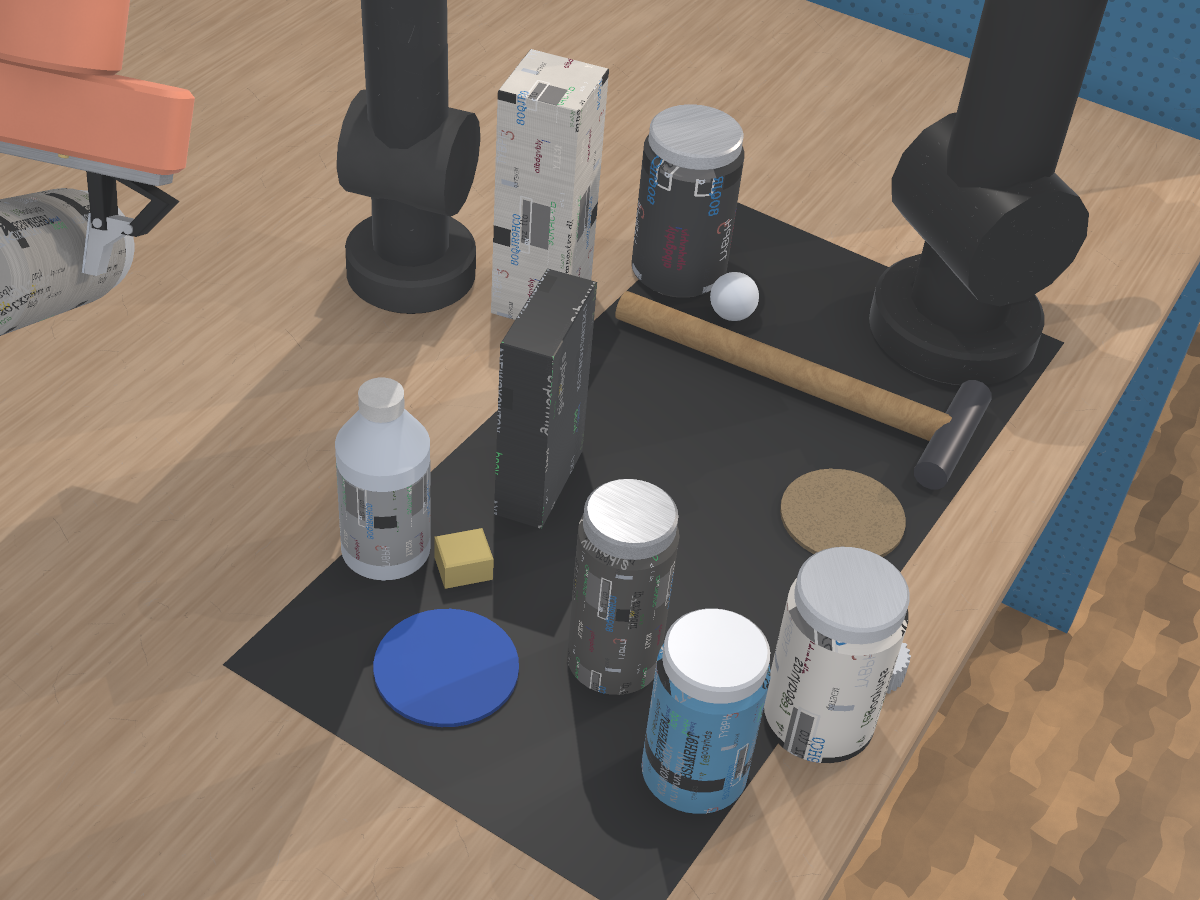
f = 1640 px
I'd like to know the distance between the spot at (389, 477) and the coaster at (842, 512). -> 0.35 m
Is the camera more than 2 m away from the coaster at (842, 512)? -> no
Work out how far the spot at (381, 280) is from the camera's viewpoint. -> 1.35 m
